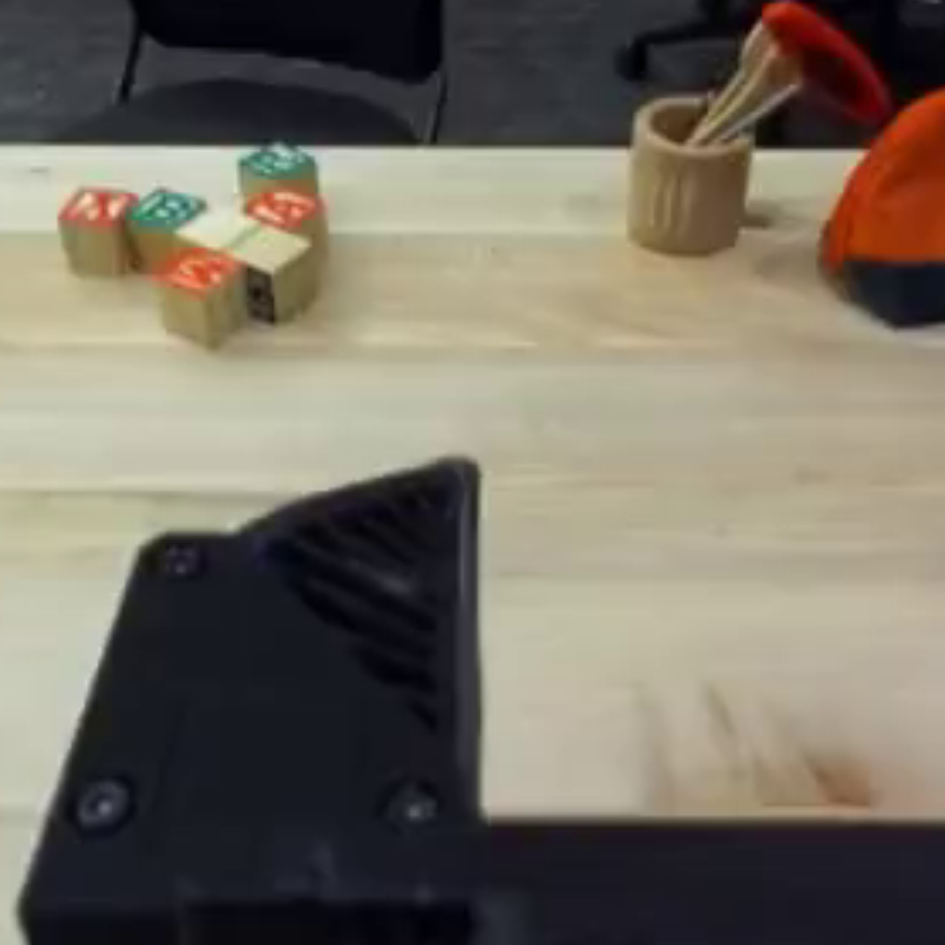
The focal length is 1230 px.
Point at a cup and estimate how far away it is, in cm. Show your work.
Pixel: (682, 181)
Edge pixels: (684, 253), (694, 94)
Span in pixels = √((694 - 684)² + (253 - 94)²) = 159 px
True span ≈ 8.2 cm
Depth = focal length × true span / span in pixels = 1230 × 8.2 / 159 = 63.4 cm
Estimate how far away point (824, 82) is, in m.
0.565
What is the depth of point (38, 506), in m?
0.488
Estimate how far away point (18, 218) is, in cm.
64.4
